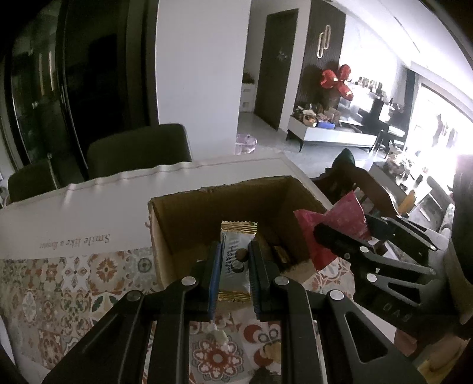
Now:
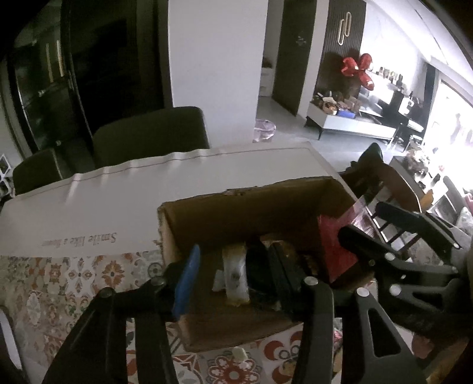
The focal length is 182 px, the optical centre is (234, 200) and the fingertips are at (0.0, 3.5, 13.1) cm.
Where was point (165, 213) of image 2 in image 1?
[154, 207]
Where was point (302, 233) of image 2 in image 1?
[274, 228]
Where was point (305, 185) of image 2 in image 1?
[267, 183]
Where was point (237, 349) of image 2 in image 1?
[219, 332]
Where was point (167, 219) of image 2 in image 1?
[155, 212]
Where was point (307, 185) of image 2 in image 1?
[268, 184]
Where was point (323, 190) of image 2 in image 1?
[285, 188]
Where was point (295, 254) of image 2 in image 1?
[266, 244]
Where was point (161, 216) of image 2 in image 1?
[151, 208]
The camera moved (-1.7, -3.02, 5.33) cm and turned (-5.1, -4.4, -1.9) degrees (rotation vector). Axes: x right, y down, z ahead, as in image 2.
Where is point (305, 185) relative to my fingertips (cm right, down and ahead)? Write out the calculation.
Match in image 1: (267, 183)
Lens distortion: too large to triangulate
Estimated depth ≈ 22.2 cm
Right of the camera ≈ 9.2 cm
Down from the camera ≈ -2.0 cm
From the fingertips = (right, down, depth) - fingertips = (9.2, -2.0, 22.2) - (0.0, 3.5, 13.1) = (9.2, -5.5, 9.1) cm
Would closing now pinch that exact spot? no
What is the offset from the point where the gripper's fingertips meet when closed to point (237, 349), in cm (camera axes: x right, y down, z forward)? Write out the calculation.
Match in image 1: (219, 332)
Lens distortion: too large to triangulate
Estimated depth ≈ 20.0 cm
Right of the camera ≈ 0.5 cm
Down from the camera ≈ 21.8 cm
From the fingertips = (right, down, depth) - fingertips = (0.5, 21.8, 20.0) - (0.0, 3.5, 13.1) = (0.5, 18.3, 6.9) cm
Would closing now pinch that exact spot? no
